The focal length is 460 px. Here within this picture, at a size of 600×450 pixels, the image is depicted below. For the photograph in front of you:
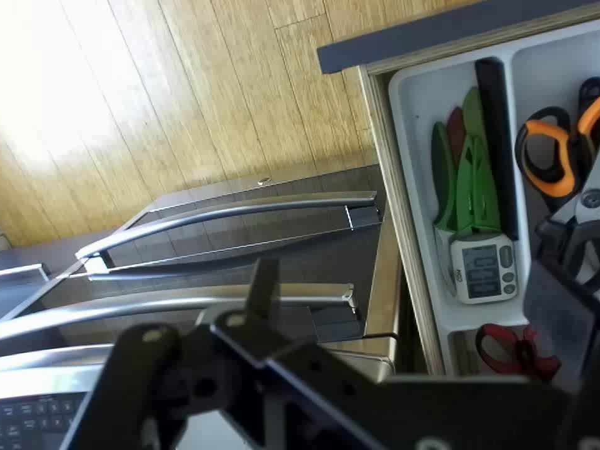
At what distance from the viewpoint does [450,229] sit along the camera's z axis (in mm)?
473

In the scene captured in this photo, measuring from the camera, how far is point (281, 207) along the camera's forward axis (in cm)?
87.9

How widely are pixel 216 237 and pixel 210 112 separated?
52.1cm

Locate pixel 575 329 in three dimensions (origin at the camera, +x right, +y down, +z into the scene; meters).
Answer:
(0.078, 0.030, 0.127)

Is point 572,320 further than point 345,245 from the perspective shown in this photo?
No

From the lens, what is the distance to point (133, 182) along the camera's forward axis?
1.471m

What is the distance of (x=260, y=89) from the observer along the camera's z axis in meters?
1.248

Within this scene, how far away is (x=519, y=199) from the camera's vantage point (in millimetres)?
415

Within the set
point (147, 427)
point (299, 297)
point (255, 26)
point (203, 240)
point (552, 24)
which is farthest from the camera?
point (255, 26)

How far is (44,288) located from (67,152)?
0.626m

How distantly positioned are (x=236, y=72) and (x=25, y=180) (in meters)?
0.856

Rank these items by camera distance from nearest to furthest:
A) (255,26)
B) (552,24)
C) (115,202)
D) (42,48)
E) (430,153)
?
(552,24), (430,153), (255,26), (42,48), (115,202)

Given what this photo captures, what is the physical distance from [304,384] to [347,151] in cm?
121.3

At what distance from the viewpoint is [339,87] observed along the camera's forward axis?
1.201m

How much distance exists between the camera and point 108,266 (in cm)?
102.4

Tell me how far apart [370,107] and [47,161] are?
1439 millimetres

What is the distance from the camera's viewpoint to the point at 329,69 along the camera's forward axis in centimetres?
33.9

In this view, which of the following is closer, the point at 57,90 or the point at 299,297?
the point at 299,297

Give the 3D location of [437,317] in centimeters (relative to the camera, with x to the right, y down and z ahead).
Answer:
(14.7, 9.9, 48.5)

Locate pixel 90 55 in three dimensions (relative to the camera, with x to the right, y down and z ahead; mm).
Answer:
(-588, -477, 1311)

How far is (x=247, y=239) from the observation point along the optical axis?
0.919 m

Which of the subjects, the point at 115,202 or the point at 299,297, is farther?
the point at 115,202

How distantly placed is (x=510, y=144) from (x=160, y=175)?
121.0 centimetres
